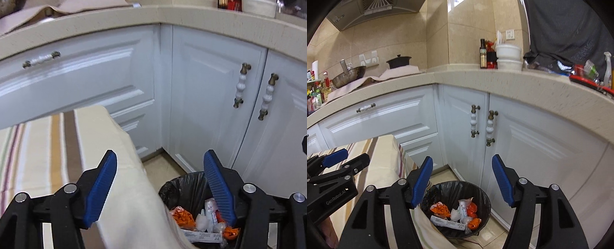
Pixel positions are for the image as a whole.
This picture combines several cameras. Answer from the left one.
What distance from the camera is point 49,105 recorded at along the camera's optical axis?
1.664 feet

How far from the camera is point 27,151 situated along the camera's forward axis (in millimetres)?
292

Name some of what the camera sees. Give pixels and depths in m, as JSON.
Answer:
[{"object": "striped tablecloth", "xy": [15, 168], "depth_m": 0.256}, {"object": "bin", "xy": [177, 184], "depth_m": 0.504}]

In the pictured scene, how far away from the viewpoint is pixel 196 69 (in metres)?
0.521

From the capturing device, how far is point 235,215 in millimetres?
63

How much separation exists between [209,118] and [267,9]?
55.7 centimetres

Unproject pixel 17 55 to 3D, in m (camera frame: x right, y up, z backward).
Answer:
(-0.384, 0.181, -0.364)

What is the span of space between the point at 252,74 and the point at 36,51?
57.3 centimetres

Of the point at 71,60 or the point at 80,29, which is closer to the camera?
the point at 80,29

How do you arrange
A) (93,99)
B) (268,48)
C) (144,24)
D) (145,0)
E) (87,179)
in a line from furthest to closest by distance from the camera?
1. (145,0)
2. (93,99)
3. (144,24)
4. (268,48)
5. (87,179)

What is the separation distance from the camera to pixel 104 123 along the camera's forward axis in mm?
364

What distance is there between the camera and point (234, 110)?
0.452 metres

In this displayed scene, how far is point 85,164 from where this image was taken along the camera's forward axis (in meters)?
0.276

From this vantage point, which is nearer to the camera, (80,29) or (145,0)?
(80,29)

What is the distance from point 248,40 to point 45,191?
473 mm

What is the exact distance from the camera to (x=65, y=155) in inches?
11.43

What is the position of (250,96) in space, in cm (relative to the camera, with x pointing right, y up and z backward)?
(23.8, 6.5, -38.7)

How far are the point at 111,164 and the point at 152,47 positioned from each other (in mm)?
583
